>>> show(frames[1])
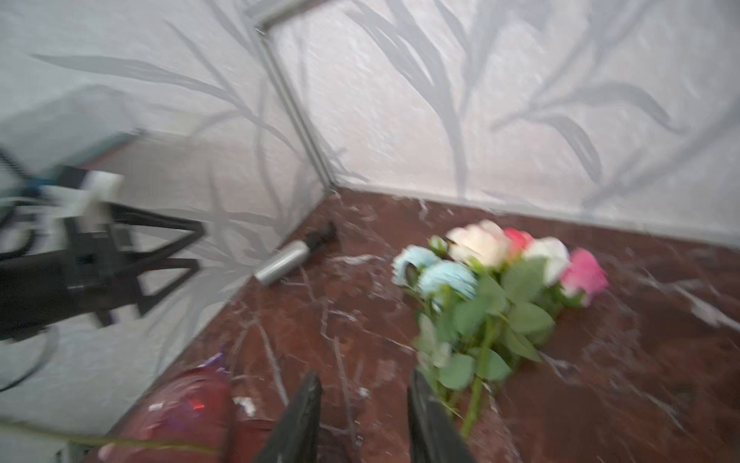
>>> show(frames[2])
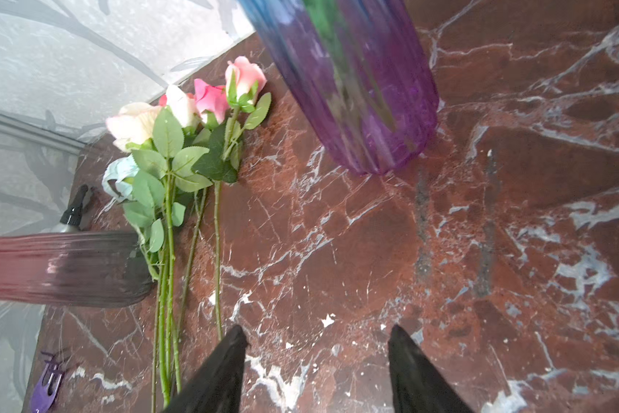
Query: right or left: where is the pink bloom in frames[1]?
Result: Right.
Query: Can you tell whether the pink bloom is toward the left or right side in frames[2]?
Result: Left.
